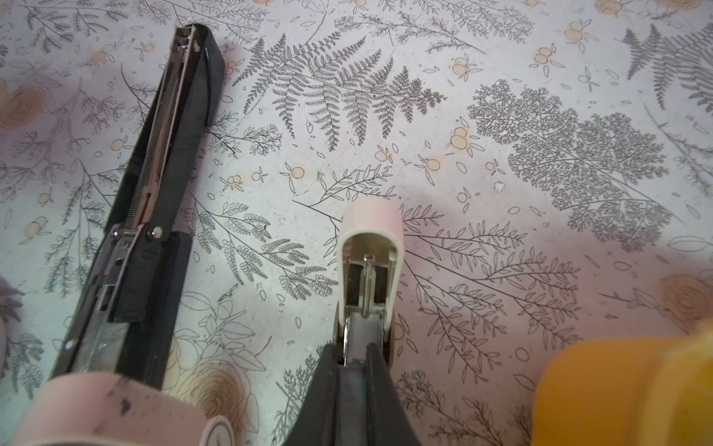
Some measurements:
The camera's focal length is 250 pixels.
| measured depth of pixel 262,155 (m) | 0.17 |
| pixel 55,281 camera distance (m) | 0.15 |
| pixel 474,397 depth (from camera) (m) | 0.12 |
| distance pixel 262,155 to pixel 579,294 (m) | 0.20 |
| pixel 579,294 distance from lens (m) | 0.13 |
